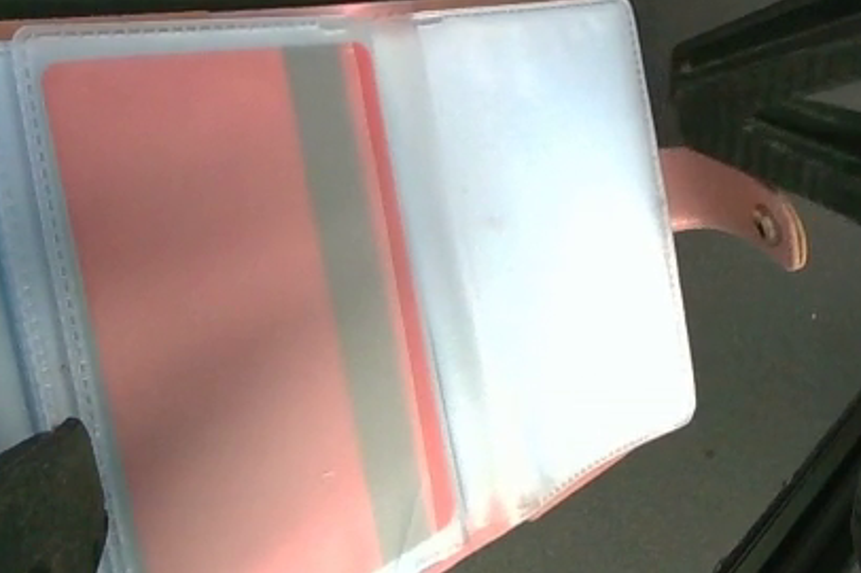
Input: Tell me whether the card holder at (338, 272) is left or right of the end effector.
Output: left
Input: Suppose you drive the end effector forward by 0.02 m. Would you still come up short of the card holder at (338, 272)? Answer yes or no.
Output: yes
